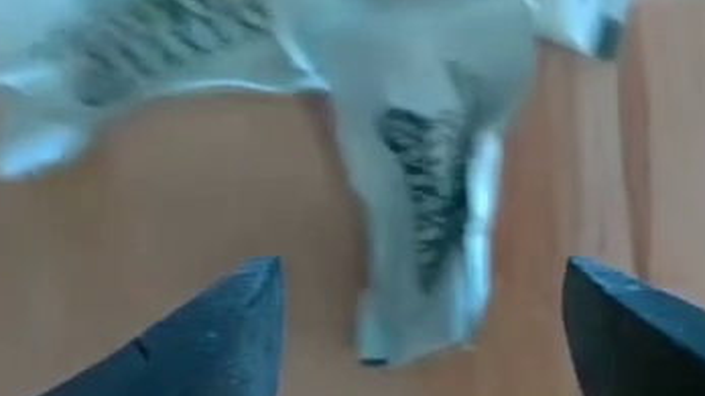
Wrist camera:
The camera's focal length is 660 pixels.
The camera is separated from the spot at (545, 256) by 11.7 centimetres.
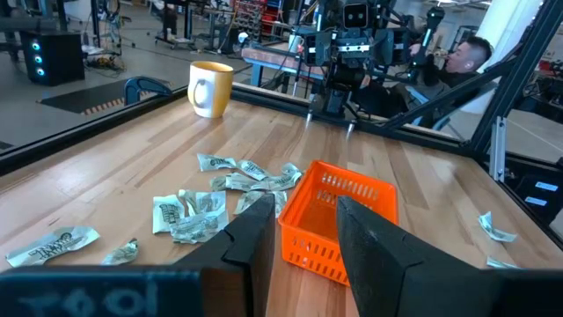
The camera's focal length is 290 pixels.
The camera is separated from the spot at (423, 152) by 68.1 centimetres.
